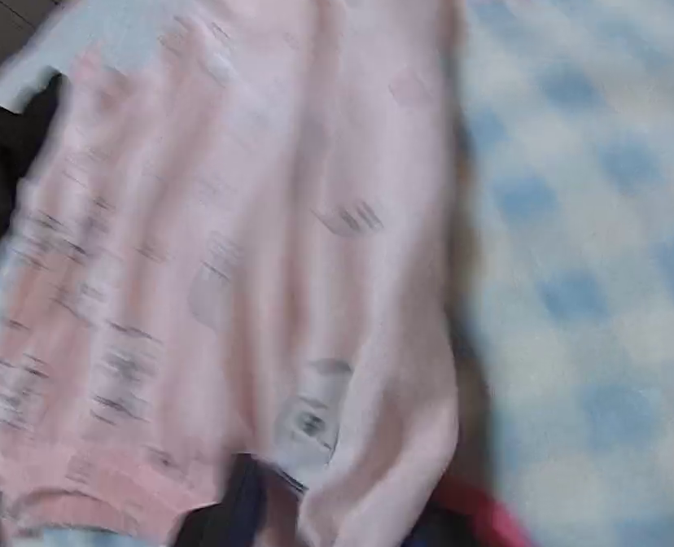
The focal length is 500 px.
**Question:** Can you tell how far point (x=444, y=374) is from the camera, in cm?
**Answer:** 11.1 cm

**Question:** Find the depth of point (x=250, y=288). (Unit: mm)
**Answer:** 159 mm

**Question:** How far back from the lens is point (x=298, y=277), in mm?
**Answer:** 152 mm

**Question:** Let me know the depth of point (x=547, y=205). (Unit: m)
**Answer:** 0.123 m

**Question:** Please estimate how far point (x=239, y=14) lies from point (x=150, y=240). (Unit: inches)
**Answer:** 6.2 in

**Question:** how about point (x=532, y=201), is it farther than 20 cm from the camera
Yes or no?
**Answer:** no

